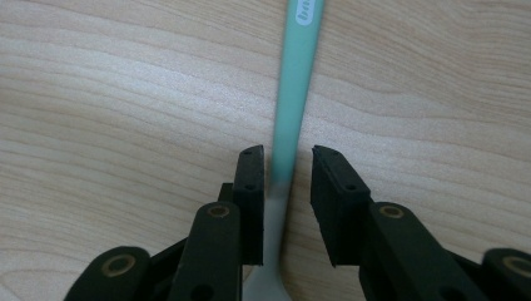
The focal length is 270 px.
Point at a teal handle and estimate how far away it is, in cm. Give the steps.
Position in the image: (297, 62)
Edge pixels: (278, 88), (307, 92)
Span in the image = sqrt((307 - 278)**2 + (92 - 88)**2) = 29 px
Actual span ~ 1.2 cm
Depth = focal length * actual span / span in the image = 270 * 1.2 / 29 = 11.2 cm
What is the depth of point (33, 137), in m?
0.118
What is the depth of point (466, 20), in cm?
11.8
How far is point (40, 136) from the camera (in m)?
0.118
